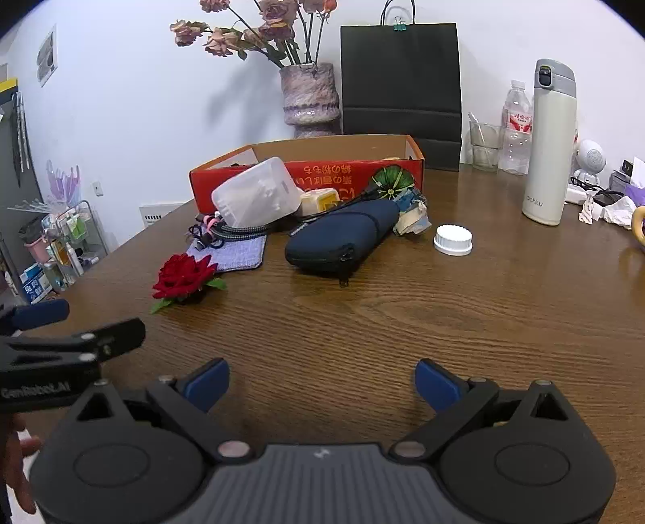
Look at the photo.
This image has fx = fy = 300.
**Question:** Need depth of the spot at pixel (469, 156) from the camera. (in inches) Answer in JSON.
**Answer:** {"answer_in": 23.3}

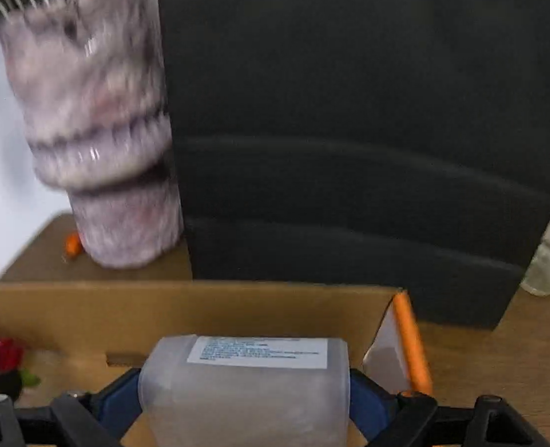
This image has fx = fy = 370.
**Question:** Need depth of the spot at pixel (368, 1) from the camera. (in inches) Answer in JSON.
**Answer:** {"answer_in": 6.5}

